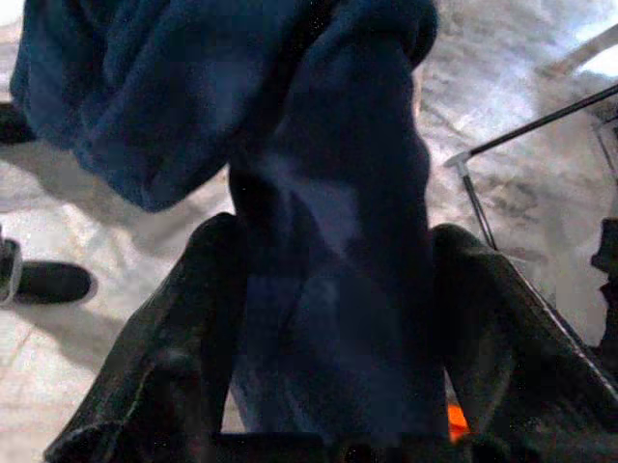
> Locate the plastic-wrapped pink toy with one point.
Not found
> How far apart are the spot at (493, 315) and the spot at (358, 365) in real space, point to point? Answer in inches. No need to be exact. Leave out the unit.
1
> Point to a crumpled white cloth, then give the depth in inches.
Crumpled white cloth not found
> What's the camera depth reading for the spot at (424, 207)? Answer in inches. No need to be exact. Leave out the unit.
3
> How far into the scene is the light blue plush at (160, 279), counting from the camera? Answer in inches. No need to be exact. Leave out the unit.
Light blue plush not found
